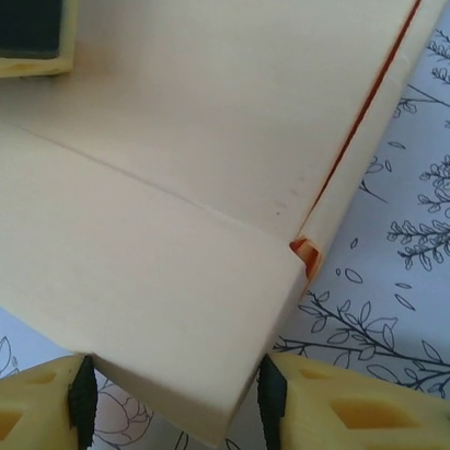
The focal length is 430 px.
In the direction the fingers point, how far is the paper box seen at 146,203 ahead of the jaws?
18mm.

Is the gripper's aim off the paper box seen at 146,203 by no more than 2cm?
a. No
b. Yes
a

